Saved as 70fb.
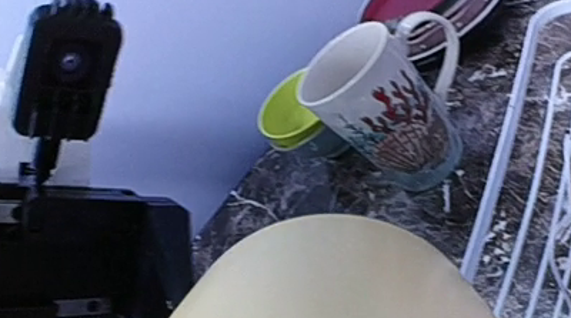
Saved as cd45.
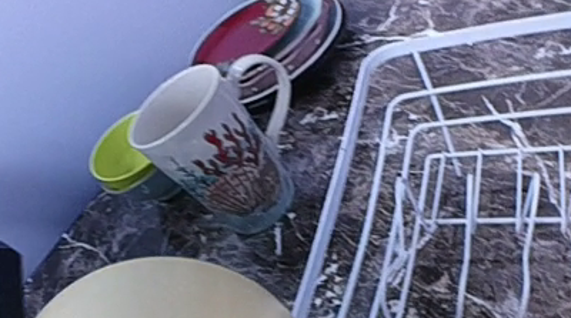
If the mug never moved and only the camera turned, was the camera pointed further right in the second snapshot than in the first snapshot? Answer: yes
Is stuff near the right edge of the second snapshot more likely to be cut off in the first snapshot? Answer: yes
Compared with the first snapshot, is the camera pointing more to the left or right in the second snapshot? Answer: right
